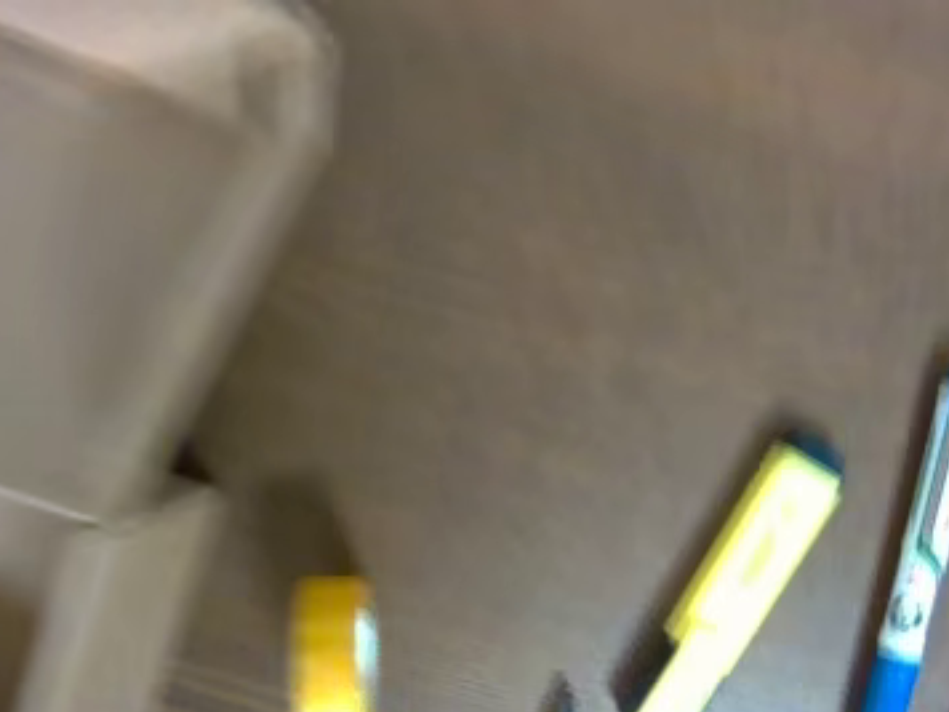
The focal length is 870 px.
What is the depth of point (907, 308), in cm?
30.0
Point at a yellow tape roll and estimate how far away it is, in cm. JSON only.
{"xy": [334, 641], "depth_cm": 28.3}
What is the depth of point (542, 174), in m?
0.291
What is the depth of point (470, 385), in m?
0.298
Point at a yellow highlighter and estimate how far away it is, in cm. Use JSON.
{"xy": [785, 508], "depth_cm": 29.2}
